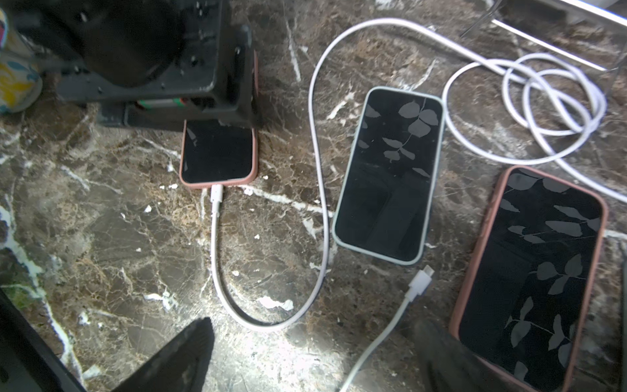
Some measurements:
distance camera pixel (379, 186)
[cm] 19.1 centimeters
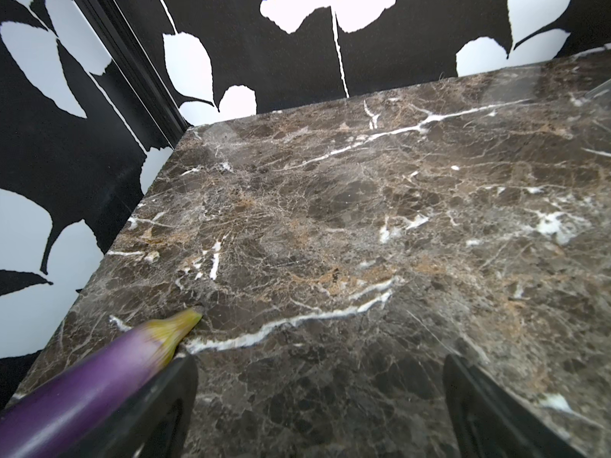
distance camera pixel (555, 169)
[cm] 20.5 centimeters
